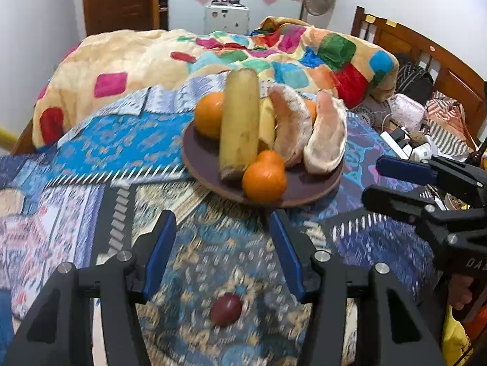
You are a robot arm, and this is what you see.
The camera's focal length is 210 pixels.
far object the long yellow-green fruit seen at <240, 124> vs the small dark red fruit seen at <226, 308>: The long yellow-green fruit
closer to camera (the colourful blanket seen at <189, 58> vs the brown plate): The brown plate
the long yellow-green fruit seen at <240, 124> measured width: 0.035 m
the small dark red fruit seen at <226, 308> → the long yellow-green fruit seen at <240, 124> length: 0.150 m
